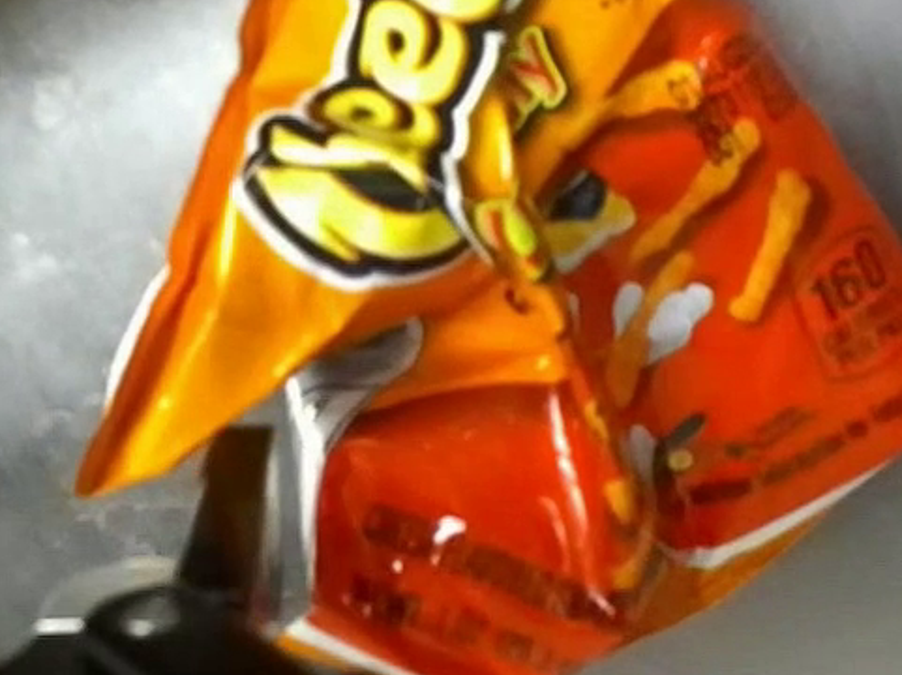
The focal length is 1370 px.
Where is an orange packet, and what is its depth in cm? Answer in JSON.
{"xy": [488, 184], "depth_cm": 15.0}
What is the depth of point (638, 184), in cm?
17.0
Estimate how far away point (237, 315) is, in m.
0.161
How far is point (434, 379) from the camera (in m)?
0.182
